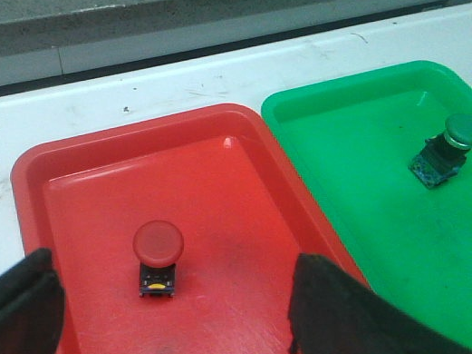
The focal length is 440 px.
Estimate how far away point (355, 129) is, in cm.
51.7
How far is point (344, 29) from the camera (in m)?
0.635
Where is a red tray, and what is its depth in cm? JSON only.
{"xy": [201, 352], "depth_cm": 35.7}
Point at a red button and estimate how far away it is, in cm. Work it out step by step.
Position in the image: (158, 241)
Endpoints: (133, 244), (183, 244)
Apparent span = 183 - 133 = 50 px
True span ≈ 3.7 cm
Depth = focal length · true span / apparent span = 440 · 3.7 / 50 = 32.6 cm
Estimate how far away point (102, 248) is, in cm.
40.7
